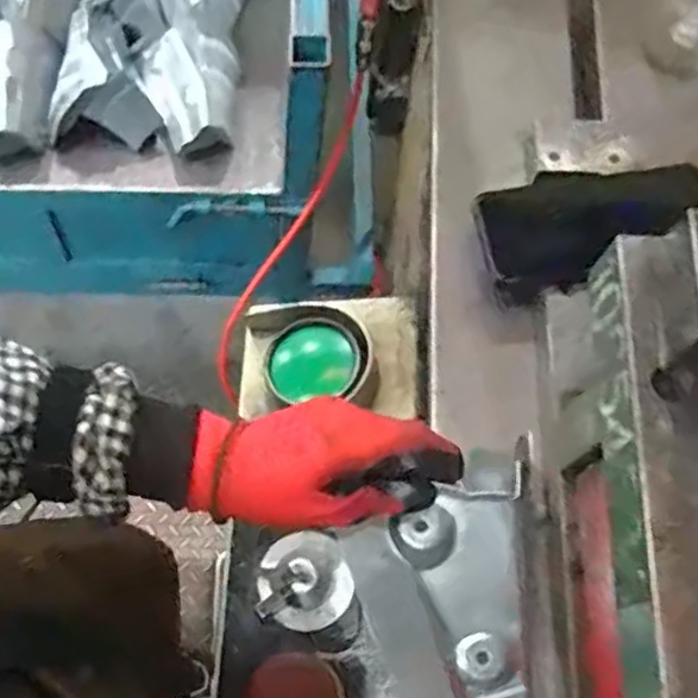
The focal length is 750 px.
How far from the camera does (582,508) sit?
1.586ft

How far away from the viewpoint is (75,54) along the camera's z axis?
1.143m

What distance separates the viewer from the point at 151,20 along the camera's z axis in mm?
1216

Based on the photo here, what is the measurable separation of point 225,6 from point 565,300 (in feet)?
2.949

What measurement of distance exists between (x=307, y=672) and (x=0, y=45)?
111.7cm

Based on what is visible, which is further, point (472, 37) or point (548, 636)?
point (472, 37)

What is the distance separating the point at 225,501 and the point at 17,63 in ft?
3.239

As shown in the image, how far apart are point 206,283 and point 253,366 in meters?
0.500

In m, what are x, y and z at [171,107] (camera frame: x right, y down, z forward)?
(-0.274, -0.359, 1.145)

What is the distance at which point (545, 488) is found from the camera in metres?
0.519

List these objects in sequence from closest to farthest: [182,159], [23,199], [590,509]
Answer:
[590,509] < [23,199] < [182,159]

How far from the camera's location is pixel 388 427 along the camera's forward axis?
14.94 inches

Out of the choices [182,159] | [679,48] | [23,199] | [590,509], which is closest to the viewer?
[590,509]

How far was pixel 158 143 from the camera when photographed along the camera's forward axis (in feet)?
3.770

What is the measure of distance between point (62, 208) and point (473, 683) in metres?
0.760

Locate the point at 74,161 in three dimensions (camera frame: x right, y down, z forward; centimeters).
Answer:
(-43.1, -28.9, 114.7)

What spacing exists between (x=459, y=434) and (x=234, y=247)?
567 mm

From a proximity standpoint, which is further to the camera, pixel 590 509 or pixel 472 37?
pixel 472 37

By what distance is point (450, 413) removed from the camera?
547 millimetres

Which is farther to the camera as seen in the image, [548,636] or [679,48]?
[679,48]

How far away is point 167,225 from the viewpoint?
0.967 meters

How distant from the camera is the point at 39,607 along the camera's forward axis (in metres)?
0.409

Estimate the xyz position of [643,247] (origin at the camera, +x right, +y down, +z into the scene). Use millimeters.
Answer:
(159, -53, 454)
